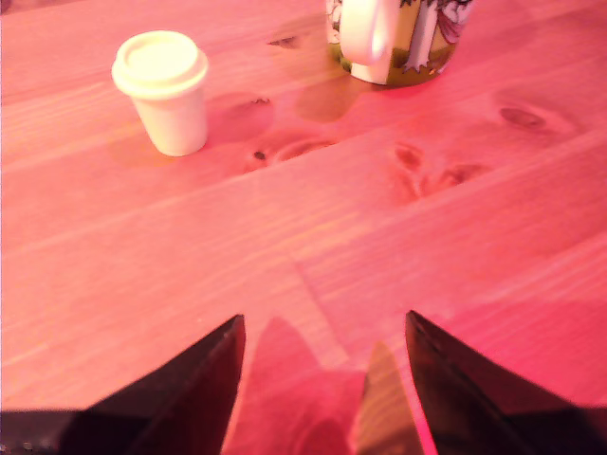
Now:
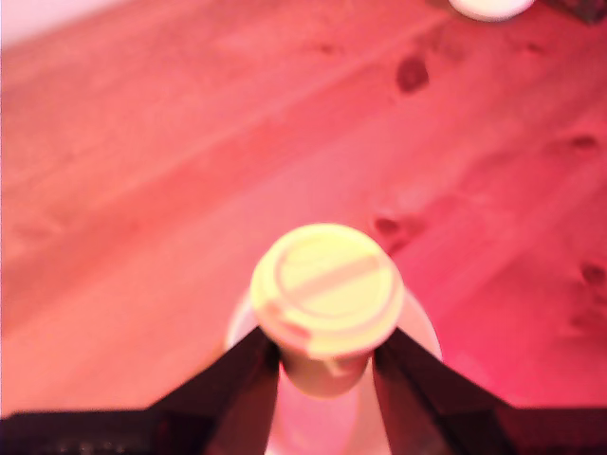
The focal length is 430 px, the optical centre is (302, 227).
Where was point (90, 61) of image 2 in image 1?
out of view
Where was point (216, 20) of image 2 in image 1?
out of view
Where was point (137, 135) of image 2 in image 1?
out of view
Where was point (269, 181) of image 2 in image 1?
out of view
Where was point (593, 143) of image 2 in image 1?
out of view
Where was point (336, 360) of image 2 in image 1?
moved
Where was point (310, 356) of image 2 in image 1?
moved
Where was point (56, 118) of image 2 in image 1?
out of view
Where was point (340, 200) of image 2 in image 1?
out of view
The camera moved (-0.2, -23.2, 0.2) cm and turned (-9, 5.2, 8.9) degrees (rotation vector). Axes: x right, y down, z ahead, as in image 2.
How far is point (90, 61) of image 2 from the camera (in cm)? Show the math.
Match in image 1: out of view, so can't triangulate
Depth by eye ≈ 34.2 cm
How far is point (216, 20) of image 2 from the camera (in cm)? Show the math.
Match in image 1: out of view, so can't triangulate
Depth by eye ≈ 36.8 cm
